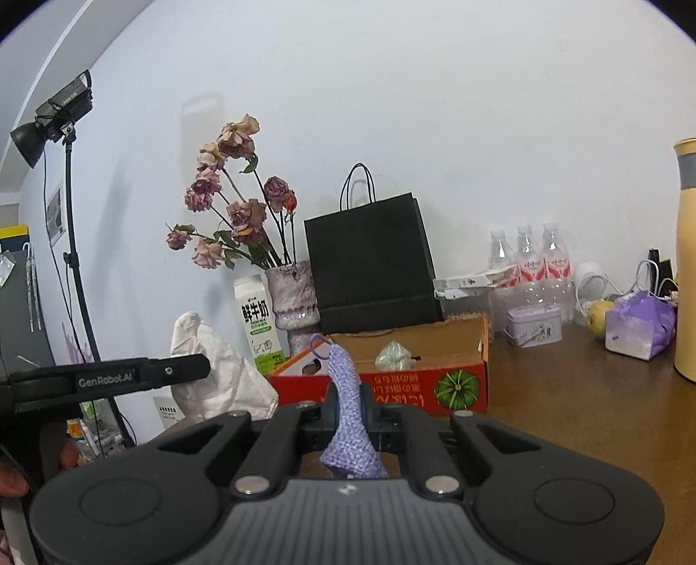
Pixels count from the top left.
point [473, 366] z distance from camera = 14.5 in
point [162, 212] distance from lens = 38.4 in
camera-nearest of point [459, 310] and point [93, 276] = Point [459, 310]
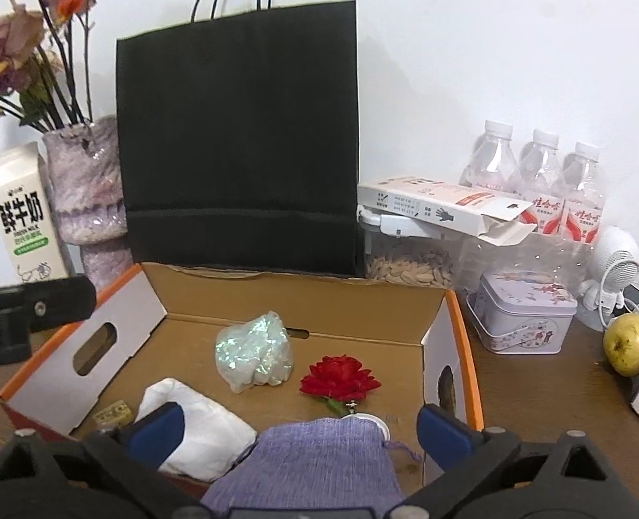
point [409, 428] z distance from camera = 10.6 in
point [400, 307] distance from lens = 13.7 in
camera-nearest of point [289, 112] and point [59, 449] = Point [59, 449]
